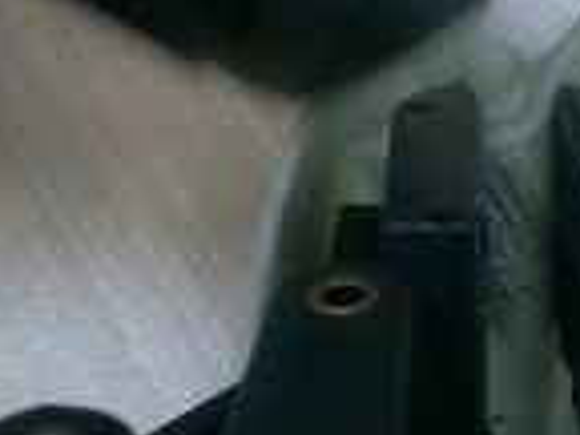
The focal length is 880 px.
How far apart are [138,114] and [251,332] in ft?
0.12

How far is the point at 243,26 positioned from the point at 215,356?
56 millimetres

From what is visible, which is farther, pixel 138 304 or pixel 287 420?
pixel 138 304

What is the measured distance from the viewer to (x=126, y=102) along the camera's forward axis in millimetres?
130

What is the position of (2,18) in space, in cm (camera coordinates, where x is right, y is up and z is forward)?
(-4.3, 3.1, 13.8)

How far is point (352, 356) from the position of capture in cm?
6.5

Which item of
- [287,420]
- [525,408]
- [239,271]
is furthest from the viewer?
[239,271]

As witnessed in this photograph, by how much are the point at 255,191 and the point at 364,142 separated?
0.02 meters

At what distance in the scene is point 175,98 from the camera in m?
0.13

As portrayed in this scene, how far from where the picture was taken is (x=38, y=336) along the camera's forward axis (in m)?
0.12

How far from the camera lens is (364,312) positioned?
0.07 m

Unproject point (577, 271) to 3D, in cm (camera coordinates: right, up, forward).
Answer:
(2.8, -0.5, 8.3)

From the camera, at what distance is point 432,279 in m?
0.07

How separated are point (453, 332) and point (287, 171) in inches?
1.57

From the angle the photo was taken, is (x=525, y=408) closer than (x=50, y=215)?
Yes

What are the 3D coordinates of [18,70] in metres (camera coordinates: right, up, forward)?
(-0.039, 0.022, 0.135)

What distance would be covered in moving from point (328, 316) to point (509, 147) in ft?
0.12

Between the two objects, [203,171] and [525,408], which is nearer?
[525,408]

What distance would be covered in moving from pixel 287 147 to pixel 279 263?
1.5cm

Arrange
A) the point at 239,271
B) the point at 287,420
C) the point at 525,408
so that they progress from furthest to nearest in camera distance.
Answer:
the point at 239,271 → the point at 525,408 → the point at 287,420

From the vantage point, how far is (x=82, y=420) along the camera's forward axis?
0.07 meters

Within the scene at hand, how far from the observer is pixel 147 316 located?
0.12 metres

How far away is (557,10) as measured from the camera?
121mm
